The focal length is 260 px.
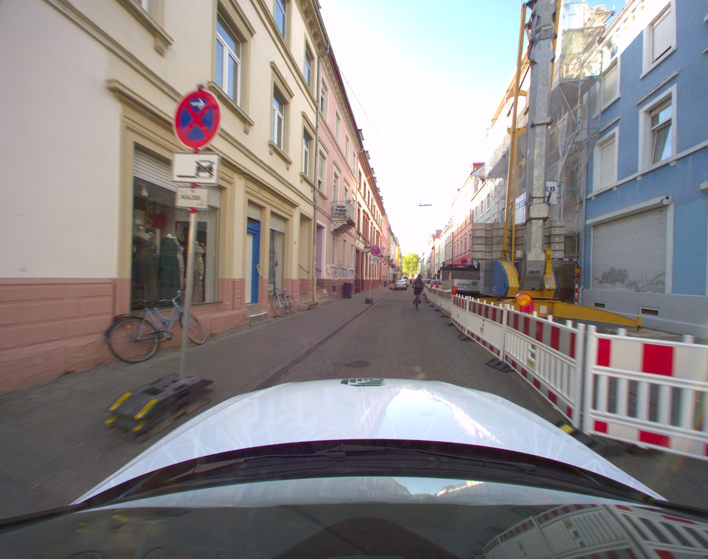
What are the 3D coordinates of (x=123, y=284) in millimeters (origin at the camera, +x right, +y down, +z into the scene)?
(-3699, 106, 4166)

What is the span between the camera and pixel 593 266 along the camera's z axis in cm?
1102

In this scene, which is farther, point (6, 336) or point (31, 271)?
point (31, 271)

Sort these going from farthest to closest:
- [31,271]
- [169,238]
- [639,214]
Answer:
[639,214], [169,238], [31,271]

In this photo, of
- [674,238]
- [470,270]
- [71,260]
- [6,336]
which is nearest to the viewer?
[6,336]

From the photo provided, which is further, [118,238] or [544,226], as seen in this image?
[544,226]

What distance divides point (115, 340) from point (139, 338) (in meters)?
0.39

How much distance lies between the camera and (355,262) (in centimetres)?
2163

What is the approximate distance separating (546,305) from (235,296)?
1093 cm

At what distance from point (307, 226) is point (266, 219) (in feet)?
12.6

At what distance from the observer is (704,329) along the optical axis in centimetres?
674

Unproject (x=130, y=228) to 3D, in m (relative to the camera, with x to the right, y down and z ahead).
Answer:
(-3.66, -0.79, 4.26)

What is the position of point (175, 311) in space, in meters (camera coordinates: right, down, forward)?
(-3.45, 0.62, 4.98)

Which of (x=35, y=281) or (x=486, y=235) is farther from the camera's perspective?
(x=486, y=235)

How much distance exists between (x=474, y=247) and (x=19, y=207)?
450 inches

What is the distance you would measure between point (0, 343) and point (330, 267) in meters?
12.5

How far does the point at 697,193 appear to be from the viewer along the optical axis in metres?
7.07

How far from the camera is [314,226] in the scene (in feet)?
39.9

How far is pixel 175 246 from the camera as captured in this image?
5810mm

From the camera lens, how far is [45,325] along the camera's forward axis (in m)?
3.21

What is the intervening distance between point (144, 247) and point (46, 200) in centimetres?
184

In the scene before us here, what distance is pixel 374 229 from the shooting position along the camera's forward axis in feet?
112

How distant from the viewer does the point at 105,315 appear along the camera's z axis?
3.84 meters
